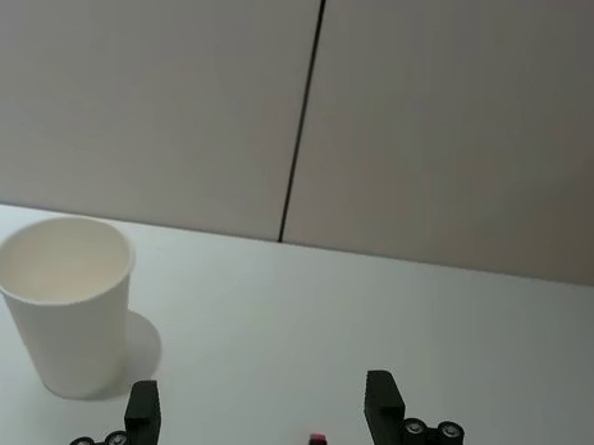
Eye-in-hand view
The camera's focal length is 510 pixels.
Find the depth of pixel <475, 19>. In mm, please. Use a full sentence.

Looking through the camera, pixel <475, 19> is about 405 millimeters away.

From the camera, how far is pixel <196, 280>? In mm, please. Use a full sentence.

The estimated depth of pixel <196, 280> from the camera is 471 millimeters.

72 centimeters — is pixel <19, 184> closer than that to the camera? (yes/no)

yes

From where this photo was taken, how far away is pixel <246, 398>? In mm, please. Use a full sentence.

The depth of pixel <246, 398> is 383 millimeters.

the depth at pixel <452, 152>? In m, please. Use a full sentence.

Pixel <452, 152> appears at a camera distance of 0.474 meters.

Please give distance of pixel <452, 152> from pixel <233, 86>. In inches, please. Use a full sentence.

The distance separating pixel <452, 152> and pixel <233, 86> is roughly 8.1 inches.

